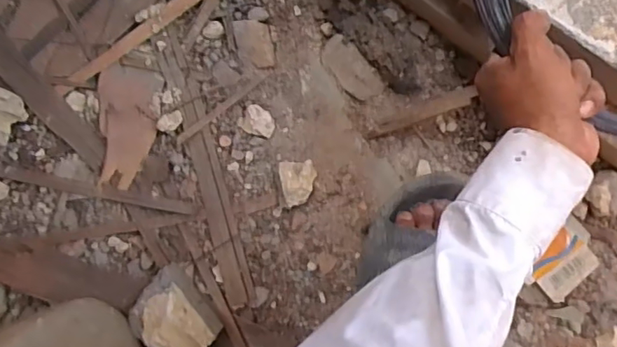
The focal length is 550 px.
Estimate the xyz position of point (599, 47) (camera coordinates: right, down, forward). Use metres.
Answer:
(0.224, -0.097, 0.435)

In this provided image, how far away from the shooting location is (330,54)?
581 millimetres

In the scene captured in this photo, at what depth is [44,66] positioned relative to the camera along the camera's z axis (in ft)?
1.94

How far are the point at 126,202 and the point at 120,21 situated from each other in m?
0.20

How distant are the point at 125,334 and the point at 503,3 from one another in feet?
1.52

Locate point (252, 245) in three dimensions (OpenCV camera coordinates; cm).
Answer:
(-6.1, 7.8, 59.5)

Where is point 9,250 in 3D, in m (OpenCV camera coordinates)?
(-0.330, 0.085, 0.603)

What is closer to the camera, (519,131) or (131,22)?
(519,131)

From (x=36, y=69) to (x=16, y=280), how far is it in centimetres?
23.4

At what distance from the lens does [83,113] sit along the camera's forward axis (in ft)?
1.97

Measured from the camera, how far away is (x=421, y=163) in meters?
0.58

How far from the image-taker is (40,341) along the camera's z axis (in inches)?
16.99

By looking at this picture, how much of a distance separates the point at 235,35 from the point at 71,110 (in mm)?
196

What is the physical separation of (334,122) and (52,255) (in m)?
0.34

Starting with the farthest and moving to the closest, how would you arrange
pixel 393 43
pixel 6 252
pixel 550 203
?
pixel 6 252
pixel 393 43
pixel 550 203

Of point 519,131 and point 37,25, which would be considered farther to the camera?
point 37,25

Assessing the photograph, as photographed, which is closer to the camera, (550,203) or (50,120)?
(550,203)

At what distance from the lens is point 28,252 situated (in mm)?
592

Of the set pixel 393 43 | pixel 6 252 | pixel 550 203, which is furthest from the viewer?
pixel 6 252

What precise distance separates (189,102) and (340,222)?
8.22 inches

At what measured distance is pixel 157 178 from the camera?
0.60m

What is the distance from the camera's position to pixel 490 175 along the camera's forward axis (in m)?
0.38

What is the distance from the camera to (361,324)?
343 mm
